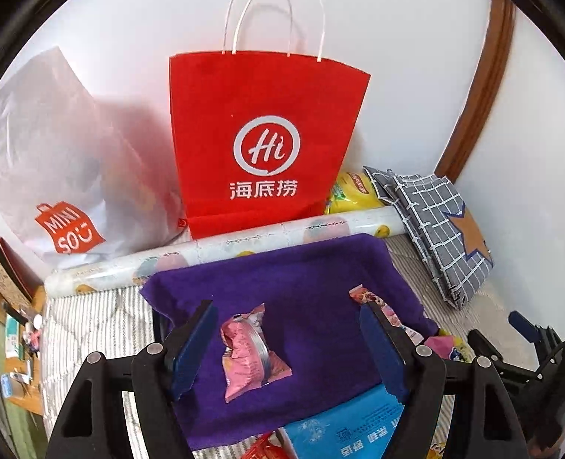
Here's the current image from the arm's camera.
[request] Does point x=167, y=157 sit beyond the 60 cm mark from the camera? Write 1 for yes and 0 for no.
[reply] 0
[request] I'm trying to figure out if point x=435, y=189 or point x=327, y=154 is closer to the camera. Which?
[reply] Pretty sure it's point x=327, y=154.
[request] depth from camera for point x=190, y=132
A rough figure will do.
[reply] Approximately 23 cm.
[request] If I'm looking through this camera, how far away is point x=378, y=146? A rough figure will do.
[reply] 47 cm from the camera.
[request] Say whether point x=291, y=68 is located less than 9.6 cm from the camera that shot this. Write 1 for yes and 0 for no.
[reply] 0
